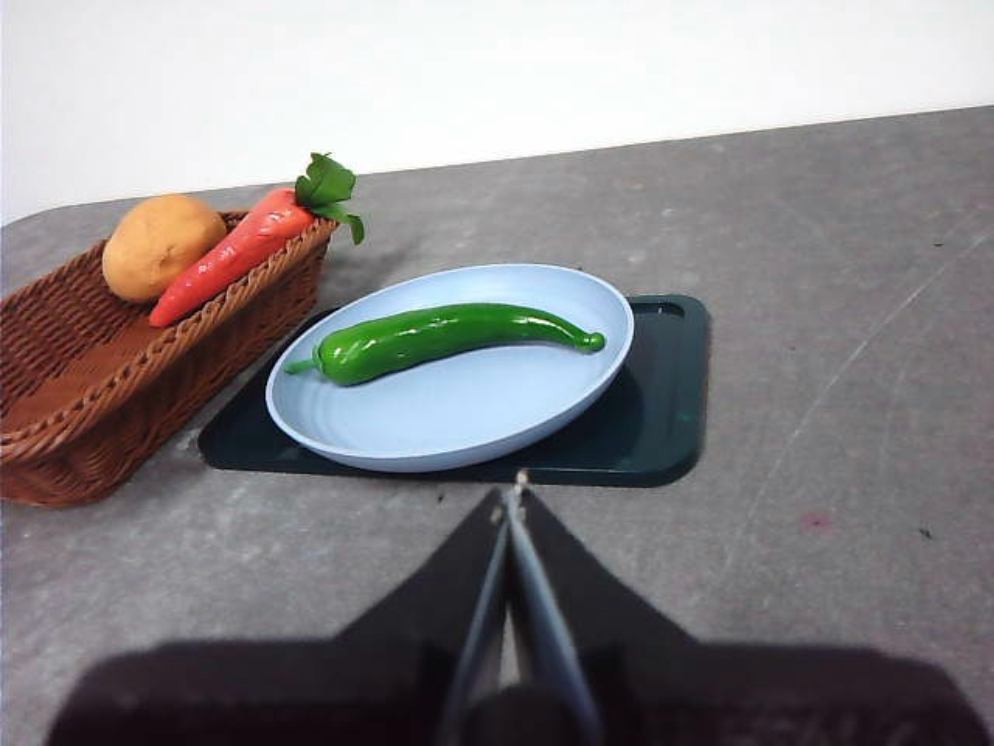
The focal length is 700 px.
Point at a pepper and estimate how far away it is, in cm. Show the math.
Position in the image: (443, 336)
Opposite edges: (311, 357), (569, 321)
Apparent size = sqrt((569 - 311)**2 + (357 - 321)**2) = 260 px
Physical size ~ 14.6 cm
Depth = focal length * physical size / apparent size = 700 * 14.6 / 260 = 39.3 cm
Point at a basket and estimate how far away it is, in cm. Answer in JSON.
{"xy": [126, 390], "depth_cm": 33.5}
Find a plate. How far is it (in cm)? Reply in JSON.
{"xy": [452, 411], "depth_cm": 36.8}
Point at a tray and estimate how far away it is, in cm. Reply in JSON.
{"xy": [660, 421], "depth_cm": 33.1}
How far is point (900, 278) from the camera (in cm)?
40.5
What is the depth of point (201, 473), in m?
0.370
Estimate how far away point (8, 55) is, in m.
0.792
